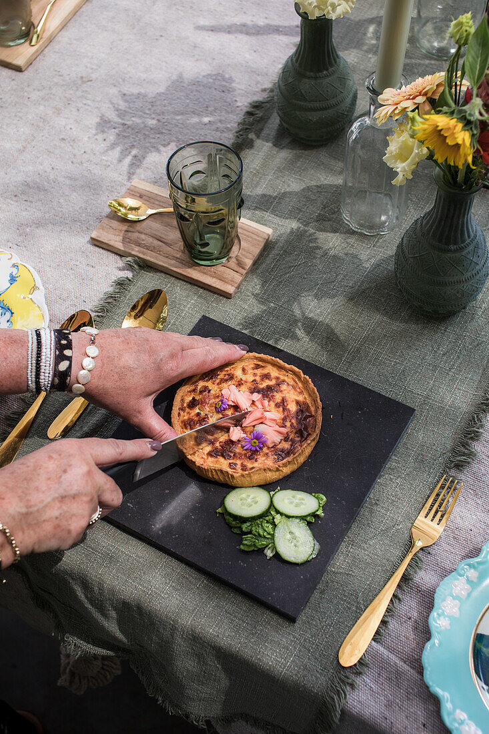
The breadth of the clear glass bottle vase at pixel (371, 173) is about 7.0cm.
Along its longest axis, the gold fork measures 18.9cm.
Between the clear glass bottle vase at pixel (371, 173) and the knife at pixel (177, 448), the one more in the foreground is the knife.
The estimated width of the baked tart is 13.5cm.
For the gold fork versus the gold spoon at pixel (134, 317), the deeper object is the gold spoon.
The span of the knife at pixel (177, 448) from edge to edge is 1.9cm.
From the viewpoint of this photo, the wooden tray at pixel (172, 247) is 102.6cm away.
The width of the gold spoon at pixel (134, 317) is 3.9cm.
